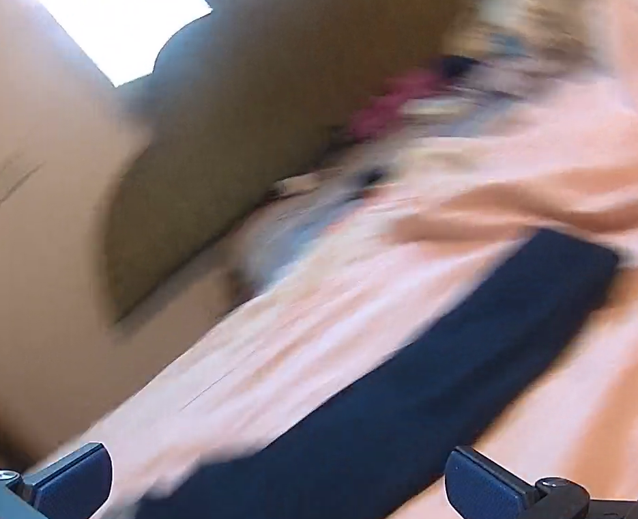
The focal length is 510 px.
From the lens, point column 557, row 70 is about 757 millimetres away.
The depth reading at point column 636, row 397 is 173 millimetres.
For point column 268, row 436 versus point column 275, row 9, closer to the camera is point column 268, row 436.
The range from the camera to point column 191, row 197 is 1272 millimetres.
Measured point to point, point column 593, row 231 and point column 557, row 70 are 608 millimetres apart.
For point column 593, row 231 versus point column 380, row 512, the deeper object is point column 593, row 231.
